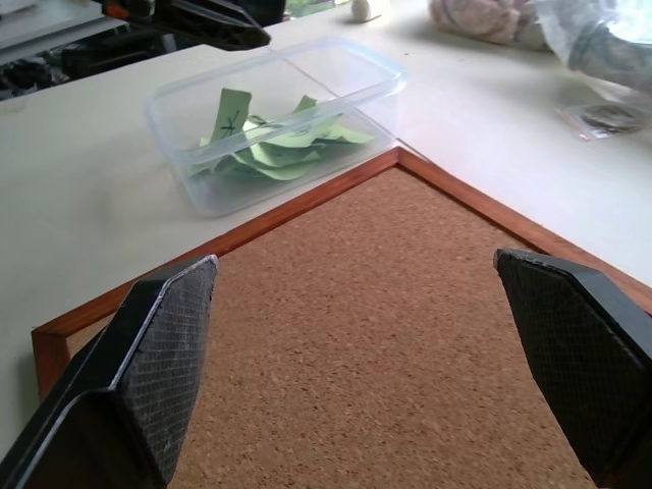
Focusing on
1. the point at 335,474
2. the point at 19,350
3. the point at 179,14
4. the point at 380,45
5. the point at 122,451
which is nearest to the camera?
the point at 122,451

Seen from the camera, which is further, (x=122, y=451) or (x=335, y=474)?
(x=335, y=474)

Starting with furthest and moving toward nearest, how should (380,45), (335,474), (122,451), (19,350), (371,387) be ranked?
(380,45)
(19,350)
(371,387)
(335,474)
(122,451)

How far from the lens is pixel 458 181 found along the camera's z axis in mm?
299

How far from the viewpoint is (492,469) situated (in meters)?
0.164

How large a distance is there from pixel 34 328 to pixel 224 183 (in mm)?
166

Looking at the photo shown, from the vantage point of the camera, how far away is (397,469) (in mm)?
169

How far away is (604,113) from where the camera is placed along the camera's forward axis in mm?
350

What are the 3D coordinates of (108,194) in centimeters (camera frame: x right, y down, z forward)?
(-18.7, -4.5, 35.0)

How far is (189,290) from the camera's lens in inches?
3.24

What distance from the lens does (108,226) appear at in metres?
0.319

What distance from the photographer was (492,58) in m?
0.449

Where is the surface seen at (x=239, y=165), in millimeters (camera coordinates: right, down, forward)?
(-68, -66, 336)

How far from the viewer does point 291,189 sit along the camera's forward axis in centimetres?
32.2

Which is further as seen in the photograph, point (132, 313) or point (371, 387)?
point (371, 387)

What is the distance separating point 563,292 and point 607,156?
0.973 feet

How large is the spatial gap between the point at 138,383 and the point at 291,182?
0.277m

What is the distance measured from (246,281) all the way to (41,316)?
0.449 feet

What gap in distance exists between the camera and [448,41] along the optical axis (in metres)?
0.501

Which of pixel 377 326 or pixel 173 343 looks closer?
pixel 173 343

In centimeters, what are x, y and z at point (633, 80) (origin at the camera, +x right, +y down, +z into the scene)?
(25.1, -13.2, 31.8)

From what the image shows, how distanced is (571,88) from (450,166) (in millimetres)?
183

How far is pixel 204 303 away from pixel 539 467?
157 mm
